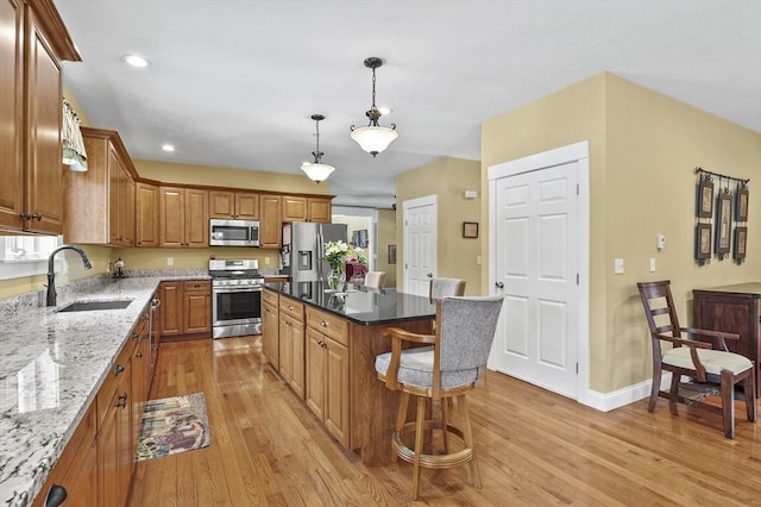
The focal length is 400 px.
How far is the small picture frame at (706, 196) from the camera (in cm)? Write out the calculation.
Opposite edges: (706, 178), (704, 218)
Real size ~ 37.8 cm
Size in pixels = sqrt((706 - 704)**2 + (218 - 178)**2) = 40 px
Depth = focal length * real size / size in pixels = 400 * 37.8 / 40 = 378.0 cm
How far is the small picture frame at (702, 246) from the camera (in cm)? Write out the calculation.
Opposite edges: (703, 222), (702, 265)
Real size ~ 40.4 cm
Size in pixels = sqrt((703 - 702)**2 + (265 - 222)**2) = 43 px
Depth = focal length * real size / size in pixels = 400 * 40.4 / 43 = 375.8 cm
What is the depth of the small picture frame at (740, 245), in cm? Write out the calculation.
Opposite edges: (741, 226), (739, 264)
Real size ~ 40.5 cm
Size in pixels = sqrt((741 - 739)**2 + (264 - 226)**2) = 38 px
Depth = focal length * real size / size in pixels = 400 * 40.5 / 38 = 426.3 cm
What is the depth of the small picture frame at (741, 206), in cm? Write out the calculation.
Opposite edges: (742, 186), (741, 222)
Real size ~ 38.2 cm
Size in pixels = sqrt((742 - 741)**2 + (222 - 186)**2) = 36 px
Depth = focal length * real size / size in pixels = 400 * 38.2 / 36 = 424.4 cm
